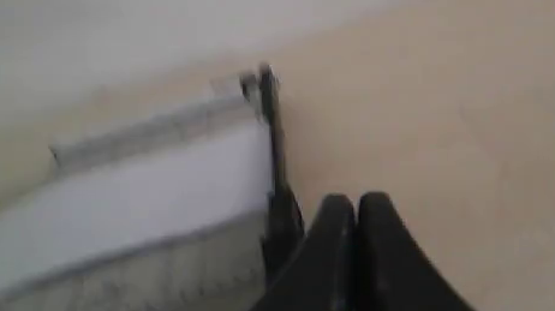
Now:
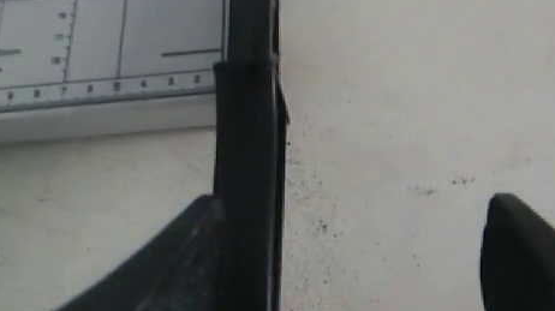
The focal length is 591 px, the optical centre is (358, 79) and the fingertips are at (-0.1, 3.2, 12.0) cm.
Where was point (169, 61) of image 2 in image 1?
[232, 267]
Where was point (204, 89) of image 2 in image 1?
[257, 273]
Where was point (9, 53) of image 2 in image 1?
[131, 291]
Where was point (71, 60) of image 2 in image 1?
[170, 285]
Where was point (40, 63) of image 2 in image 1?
[150, 292]
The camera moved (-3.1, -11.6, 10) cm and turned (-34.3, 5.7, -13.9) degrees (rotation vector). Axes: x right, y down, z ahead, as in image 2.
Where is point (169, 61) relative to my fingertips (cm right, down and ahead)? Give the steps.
Same point in image 1: (232, 267)
Lens distortion: small
Corrected for the turn = (232, 267) rotated by (34.3, -5.7, 13.9) degrees = (168, -140)
Disparity in y = -140 - 61 = -201 px
Pixels from centre = -140 - 79 = -219 px
Depth = (focal length * move down - pixels from centre * move ahead) / disparity = (591 * (-11.6) - (-219) * 10) / (-201) = (-6855.6 - (-2190)) / (-201) = -4665.6 / (-201) = 23.2 cm
Right of the camera = (x - centre x) * depth / focal length = (169 - 358) * 23.2 / 591 = -7.4 cm
Down from the camera = (y - centre y) * depth / focal length = (61 - 79) * 23.2 / 591 = -0.7 cm
Offset = (right, down, depth) - fingertips = (-7.4, -0.7, 23.2) - (-0.1, 3.2, 12.0) = (-7.3, -3.9, 11.2) cm
Between the fingers? no
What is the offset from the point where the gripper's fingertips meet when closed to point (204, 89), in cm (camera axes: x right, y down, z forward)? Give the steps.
Same point in image 1: (257, 273)
Lens distortion: small
Corrected for the turn = (257, 273) rotated by (34.3, -5.7, 13.9) degrees = (193, -127)
Disparity in y = -127 - 89 = -216 px
Pixels from centre = -127 - 79 = -206 px
Depth = (focal length * move down - pixels from centre * move ahead) / disparity = (591 * (-11.6) - (-206) * 10) / (-216) = (-6855.6 - (-2060)) / (-216) = -4795.6 / (-216) = 22.2 cm
Right of the camera = (x - centre x) * depth / focal length = (204 - 358) * 22.2 / 591 = -5.8 cm
Down from the camera = (y - centre y) * depth / focal length = (89 - 79) * 22.2 / 591 = 0.4 cm
Offset = (right, down, depth) - fingertips = (-5.8, 0.4, 22.2) - (-0.1, 3.2, 12.0) = (-5.7, -2.8, 10.2) cm
Between the fingers? no
